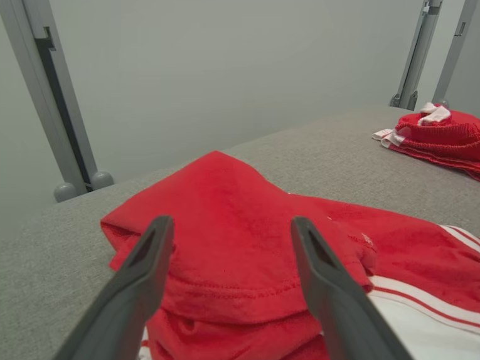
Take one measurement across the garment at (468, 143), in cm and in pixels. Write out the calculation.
Physical size ≈ 5.8 cm
Endpoints: (461, 169), (476, 117)
Size in pixels = √((476 - 461)² + (169 - 117)²) = 54 px
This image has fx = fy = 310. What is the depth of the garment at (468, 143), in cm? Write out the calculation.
Depth = focal length × physical size / size in pixels = 310 × 5.8 / 54 = 33.3 cm
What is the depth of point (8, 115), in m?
0.474
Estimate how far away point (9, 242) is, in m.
0.280
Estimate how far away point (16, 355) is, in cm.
18.5
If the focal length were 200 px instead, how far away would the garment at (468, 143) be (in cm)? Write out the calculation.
Depth = focal length × physical size / size in pixels = 200 × 5.8 / 54 = 21.5 cm
